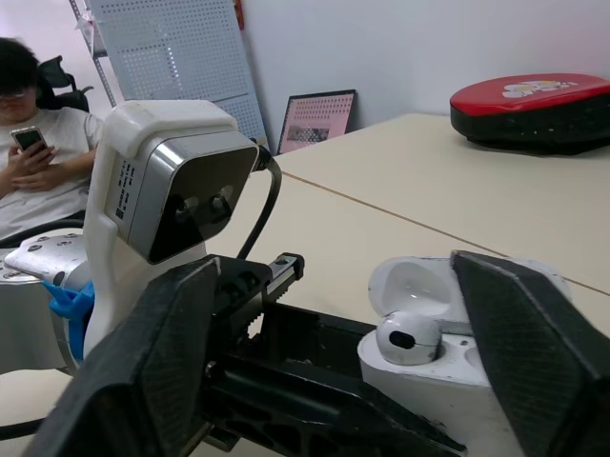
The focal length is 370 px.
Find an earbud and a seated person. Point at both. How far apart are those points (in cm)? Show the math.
Earbud: pixel (408, 337), depth ≈ 9.2 cm
Seated person: pixel (62, 197), depth ≈ 101.5 cm
Offset across the image ≈ 71.5 cm
Depth offset = 101.5 - 9.2 = 92.3 cm
Straight-line distance = √(offset across the image² + depth offset²) = √(71.5² + 92.3²) = 116.8 cm
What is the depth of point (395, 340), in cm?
9.3
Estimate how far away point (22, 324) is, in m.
0.17
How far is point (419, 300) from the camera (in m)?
0.11
